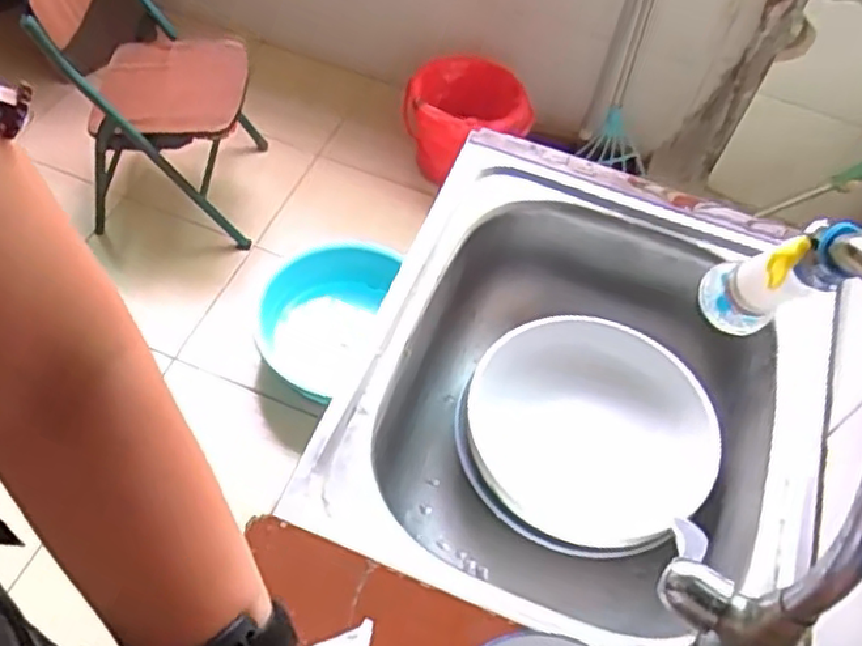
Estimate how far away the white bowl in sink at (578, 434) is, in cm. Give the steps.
Endpoints: (467, 435), (721, 435)
True size ~ 20.2 cm
Size in the image = 721 - 467 = 254 px
Focal length ~ 830 px
Depth = focal length * true size / size in the image = 830 * 20.2 / 254 = 66.0 cm
